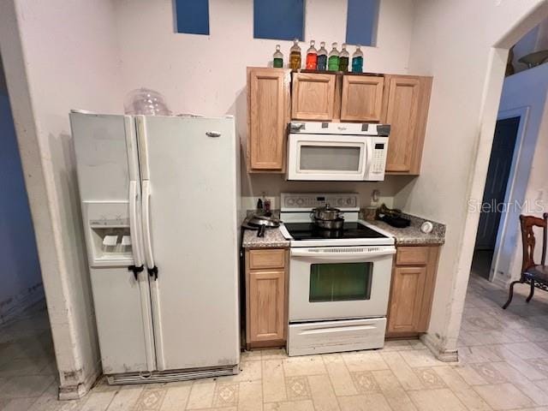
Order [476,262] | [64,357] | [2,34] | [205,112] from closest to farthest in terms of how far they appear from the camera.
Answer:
[2,34] → [64,357] → [205,112] → [476,262]

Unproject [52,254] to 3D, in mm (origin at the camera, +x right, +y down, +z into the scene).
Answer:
(-1256, 279, 1324)

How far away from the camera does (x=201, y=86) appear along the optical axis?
2143mm

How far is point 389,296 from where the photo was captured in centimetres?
188

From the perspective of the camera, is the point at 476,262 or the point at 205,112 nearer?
the point at 205,112

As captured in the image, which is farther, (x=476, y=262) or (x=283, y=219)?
(x=476, y=262)

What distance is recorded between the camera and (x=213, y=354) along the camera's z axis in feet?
5.34

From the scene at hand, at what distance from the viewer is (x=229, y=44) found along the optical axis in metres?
2.11

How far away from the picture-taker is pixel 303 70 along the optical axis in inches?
72.8

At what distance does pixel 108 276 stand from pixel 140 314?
32 centimetres

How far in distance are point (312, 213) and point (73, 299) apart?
1.84 metres

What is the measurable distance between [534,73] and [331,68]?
2520 mm

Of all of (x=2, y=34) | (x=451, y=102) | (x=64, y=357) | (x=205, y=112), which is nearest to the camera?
(x=2, y=34)

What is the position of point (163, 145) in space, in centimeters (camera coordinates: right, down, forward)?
(-64, -35, 135)

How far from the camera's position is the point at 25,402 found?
56.8 inches

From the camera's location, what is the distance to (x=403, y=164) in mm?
2064

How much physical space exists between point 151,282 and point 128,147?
2.75ft

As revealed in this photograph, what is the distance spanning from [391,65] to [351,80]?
73 cm

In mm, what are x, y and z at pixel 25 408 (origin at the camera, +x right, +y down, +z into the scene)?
(-1504, 1224, 1411)

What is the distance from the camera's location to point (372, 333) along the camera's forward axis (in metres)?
1.88

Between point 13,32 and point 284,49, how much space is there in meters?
1.81

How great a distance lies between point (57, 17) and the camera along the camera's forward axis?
135 centimetres

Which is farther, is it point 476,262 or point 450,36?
point 476,262
